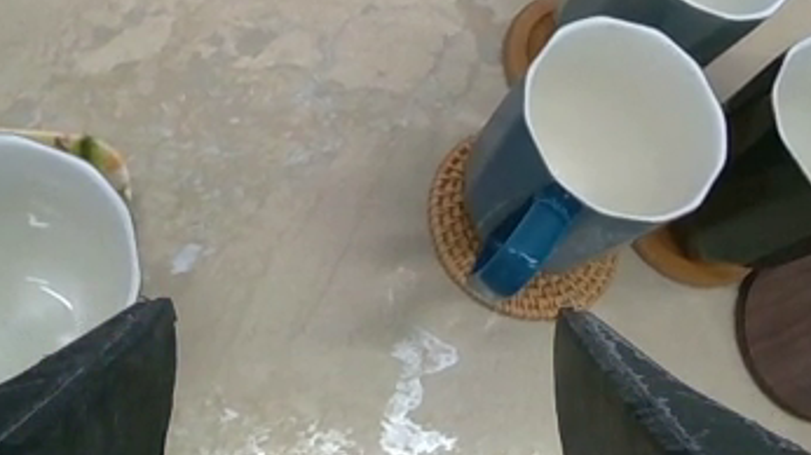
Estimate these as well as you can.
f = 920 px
**Question:** Does the gripper move toward the orange coaster at pixel [697, 275] when it travels right? Yes or no?
**Answer:** Yes

**Question:** Along the horizontal axis, is the gripper to the left of the woven coaster at pixel [577, 287]? Yes or no?
**Answer:** Yes

**Question:** Determine whether a 0.39 metres forward translation of the gripper moves the fingertips beyond the point level with the woven coaster at pixel [577, 287]. Yes or no?
**Answer:** Yes

